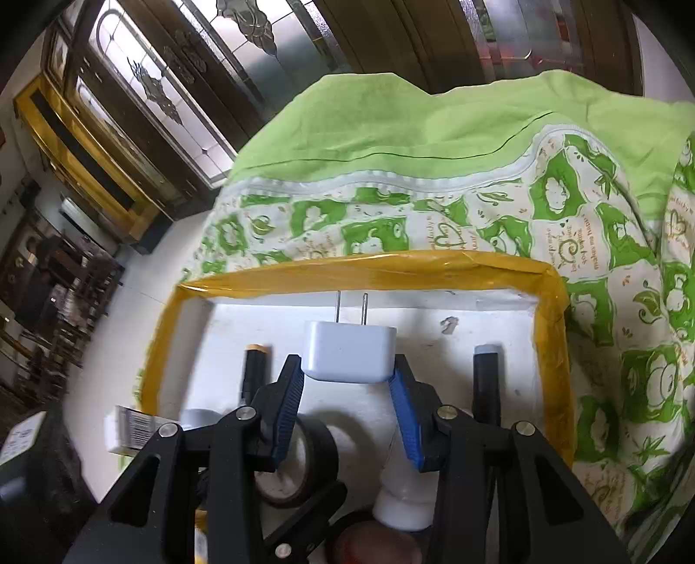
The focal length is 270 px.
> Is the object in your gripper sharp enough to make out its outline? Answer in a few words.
Yes, its outline is clear.
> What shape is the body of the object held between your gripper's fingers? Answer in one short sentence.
It is a rectangular block with rounded corners.
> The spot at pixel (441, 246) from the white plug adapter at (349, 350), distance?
About 86 millimetres.
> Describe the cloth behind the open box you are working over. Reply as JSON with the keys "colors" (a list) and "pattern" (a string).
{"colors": ["green", "white"], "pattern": "plain green section above a printed section with cartoon animals and leaves"}
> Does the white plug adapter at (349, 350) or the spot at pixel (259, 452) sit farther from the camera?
The white plug adapter at (349, 350).
